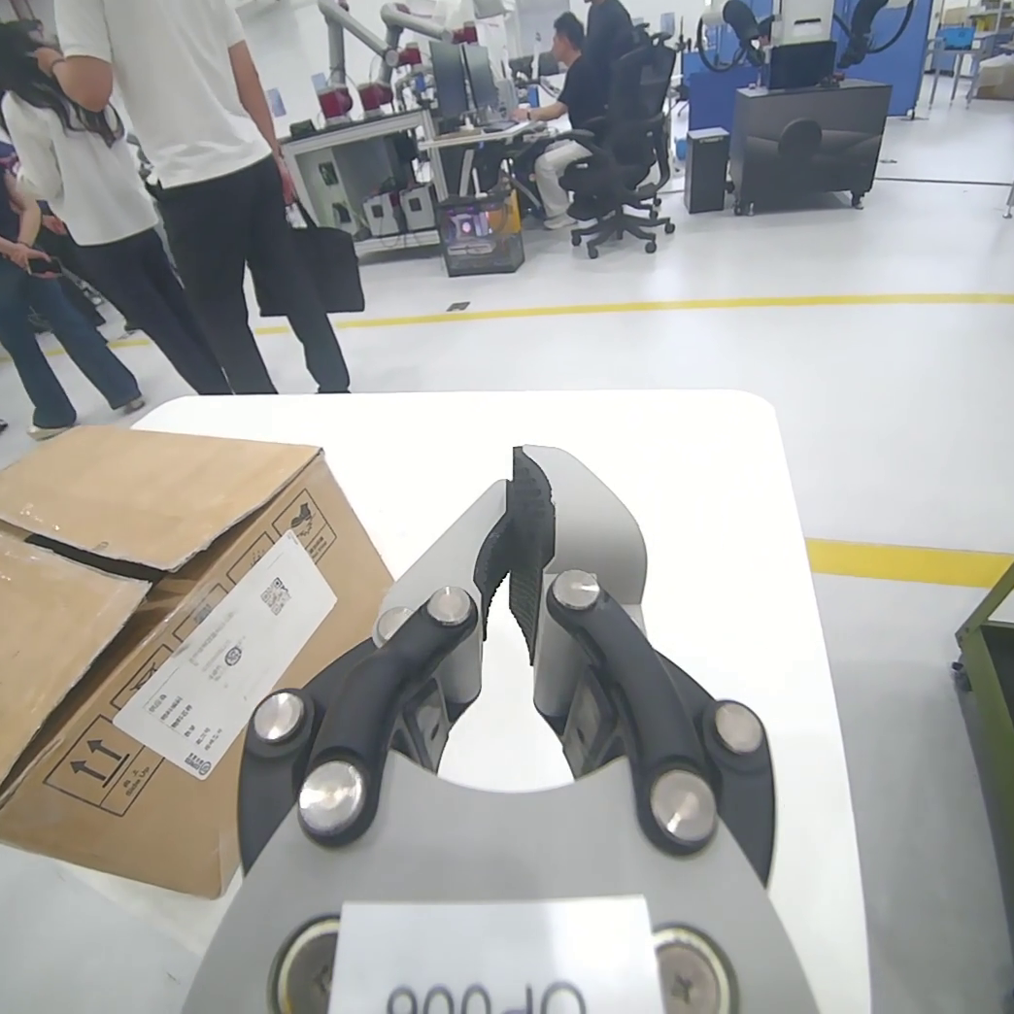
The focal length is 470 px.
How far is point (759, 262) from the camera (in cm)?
237.9
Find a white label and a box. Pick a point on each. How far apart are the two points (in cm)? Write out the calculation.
White label: pixel (188, 713), depth ≈ 24.4 cm
Box: pixel (81, 566), depth ≈ 26.0 cm
Difference in the image plane ≈ 10.7 cm
Depth difference = 26.0 − 24.4 = 1.6 cm
Total distance = √(difference in the image plane² + depth difference²) = √(10.7² + 1.6²) = 10.8 cm
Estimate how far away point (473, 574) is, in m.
0.097
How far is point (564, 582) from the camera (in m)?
0.088
